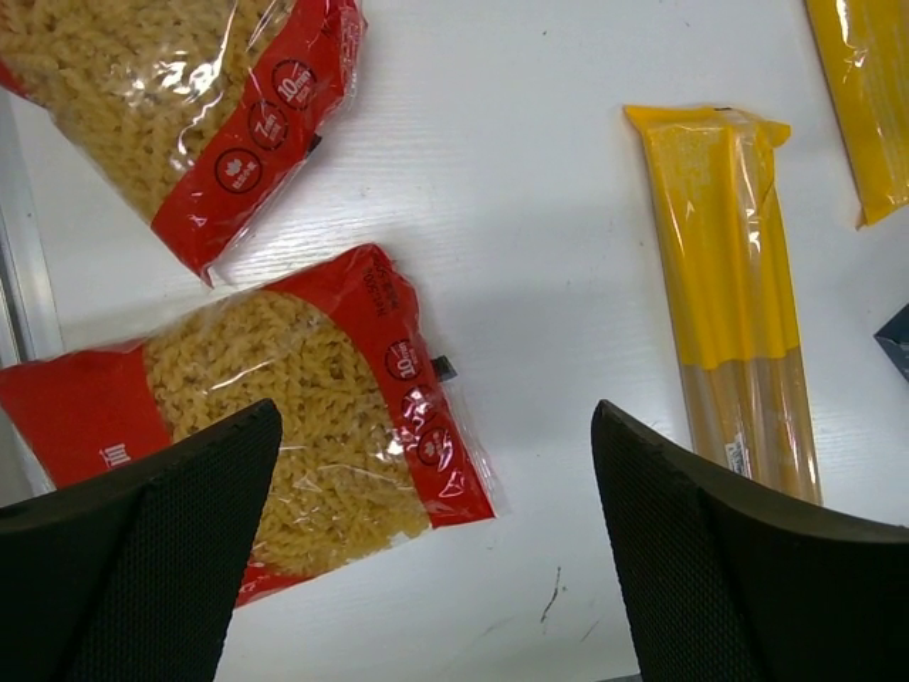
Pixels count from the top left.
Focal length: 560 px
Q: What's the range from the camera to the yellow packet at pixel [859, 34], in cm?
A: 31.2 centimetres
Q: How far forward is the bag at pixel [374, 469], measured from the fingertips along where the gripper points, in cm?
A: 5.9 centimetres
Q: how far left or right do the fingers have to go to be in line with the bag at pixel [374, 469]
Give it in cm.
A: 3.8 centimetres left
